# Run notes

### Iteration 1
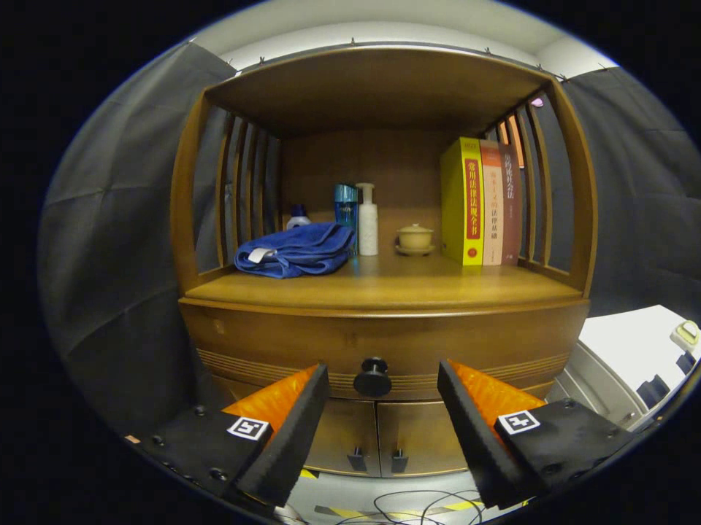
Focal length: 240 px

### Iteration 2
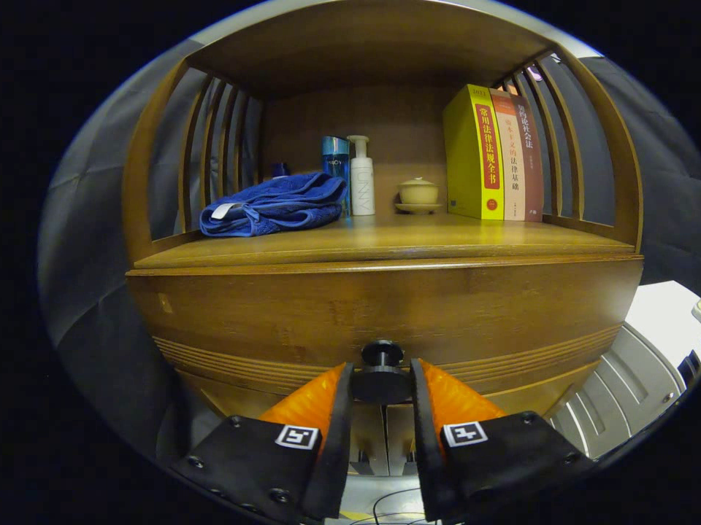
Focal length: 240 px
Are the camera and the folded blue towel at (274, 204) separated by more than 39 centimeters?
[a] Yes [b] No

b

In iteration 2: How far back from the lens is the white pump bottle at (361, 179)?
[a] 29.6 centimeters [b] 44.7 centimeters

b

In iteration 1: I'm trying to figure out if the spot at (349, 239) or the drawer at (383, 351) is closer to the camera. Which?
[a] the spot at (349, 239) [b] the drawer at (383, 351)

b

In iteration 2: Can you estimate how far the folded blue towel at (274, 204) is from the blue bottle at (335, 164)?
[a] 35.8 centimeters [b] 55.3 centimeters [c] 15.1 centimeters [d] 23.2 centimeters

d

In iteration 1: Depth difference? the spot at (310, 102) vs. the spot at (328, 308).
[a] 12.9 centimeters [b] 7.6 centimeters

a

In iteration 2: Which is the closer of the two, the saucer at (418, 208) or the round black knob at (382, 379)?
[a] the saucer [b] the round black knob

b

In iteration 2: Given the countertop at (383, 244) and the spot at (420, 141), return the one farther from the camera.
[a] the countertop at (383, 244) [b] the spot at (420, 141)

b

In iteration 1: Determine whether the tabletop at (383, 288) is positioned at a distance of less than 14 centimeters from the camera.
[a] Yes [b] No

b

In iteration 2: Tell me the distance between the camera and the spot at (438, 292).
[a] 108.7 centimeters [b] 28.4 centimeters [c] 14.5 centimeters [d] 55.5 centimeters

c

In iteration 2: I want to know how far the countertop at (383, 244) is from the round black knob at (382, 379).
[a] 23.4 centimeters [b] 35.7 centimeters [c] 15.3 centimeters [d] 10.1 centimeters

d

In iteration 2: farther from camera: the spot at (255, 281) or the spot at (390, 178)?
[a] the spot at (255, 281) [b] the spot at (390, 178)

b

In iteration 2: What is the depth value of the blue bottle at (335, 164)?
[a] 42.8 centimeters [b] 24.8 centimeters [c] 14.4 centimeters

a

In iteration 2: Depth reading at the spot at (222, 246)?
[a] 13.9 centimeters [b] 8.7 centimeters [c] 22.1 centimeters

c

